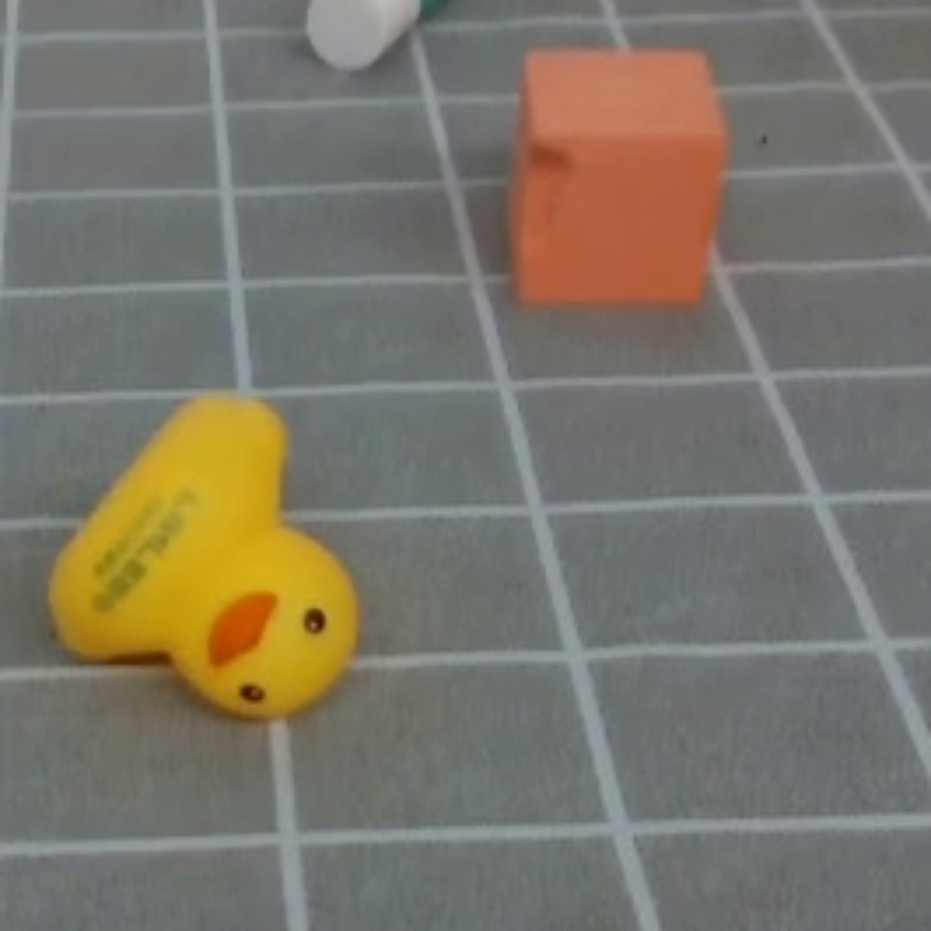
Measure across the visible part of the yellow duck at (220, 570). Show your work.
Real size ≈ 4.6 cm
Edges: (117, 484), (346, 675)
Apparent size = √((346 - 117)² + (675 - 484)²) = 298 px
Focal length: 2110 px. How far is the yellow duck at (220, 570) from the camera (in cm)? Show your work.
Distance = focal length × real size / apparent size = 2110 × 4.6 / 298 = 32.6 cm
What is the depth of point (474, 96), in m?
0.496
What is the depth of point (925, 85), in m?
0.496
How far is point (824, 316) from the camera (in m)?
0.421
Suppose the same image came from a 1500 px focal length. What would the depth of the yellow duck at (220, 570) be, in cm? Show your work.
Distance = focal length × real size / apparent size = 1500 × 4.6 / 298 = 23.2 cm
